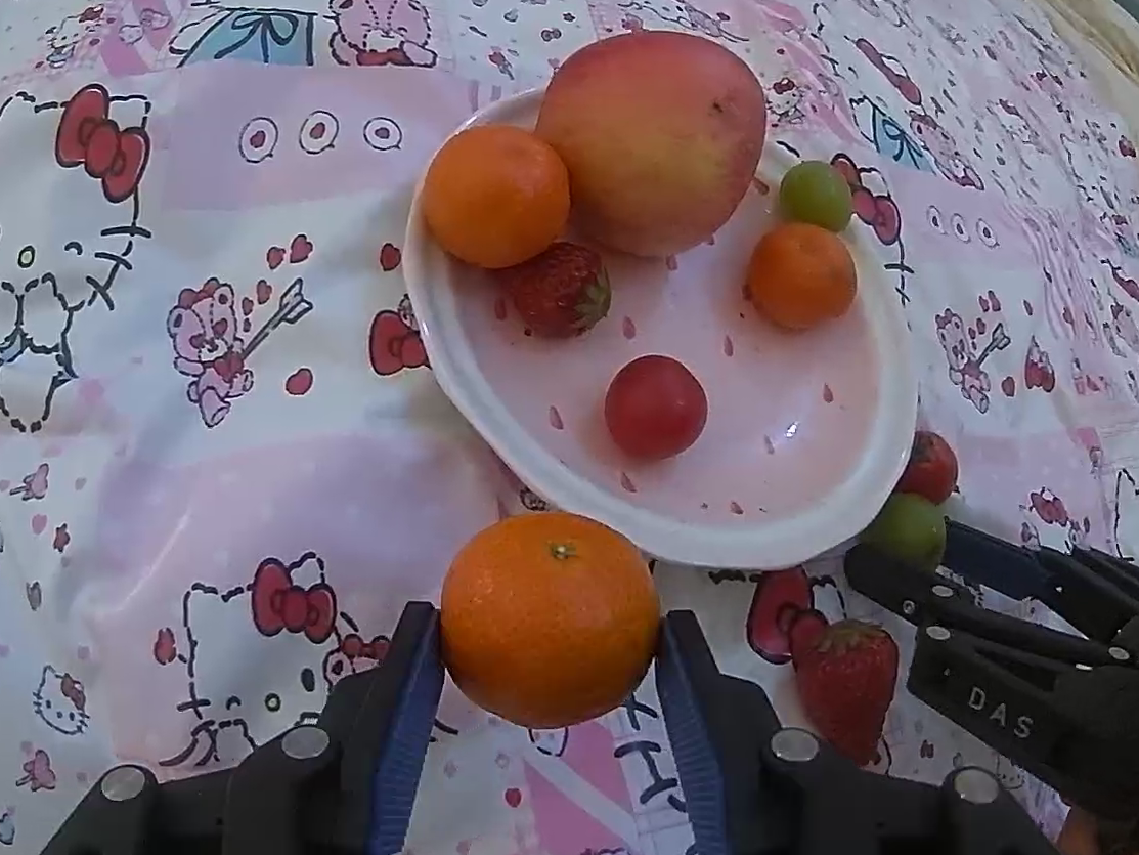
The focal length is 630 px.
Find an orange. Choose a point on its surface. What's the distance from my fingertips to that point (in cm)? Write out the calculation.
Where the fingertips would meet: pixel (546, 629), depth: about 13.1 cm
Orange: pixel (550, 617), depth: about 10.3 cm
Ahead = object depth - fingertip depth = 10.3 - 13.1 = -2.8 cm
Right of the fingertips: about 0.1 cm
Down from the fingertips: about -0.9 cm
Straight-line distance = sqrt(ahead^2 + right^2 + down^2) = sqrt((-2.8)^2 + 0.1^2 + (-0.9)^2) = 2.9 cm
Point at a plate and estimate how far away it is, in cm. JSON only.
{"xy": [841, 474], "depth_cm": 20.8}
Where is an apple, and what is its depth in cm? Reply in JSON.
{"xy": [652, 141], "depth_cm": 16.5}
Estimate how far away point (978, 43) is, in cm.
38.8
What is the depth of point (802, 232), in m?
0.216
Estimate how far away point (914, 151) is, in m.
0.280
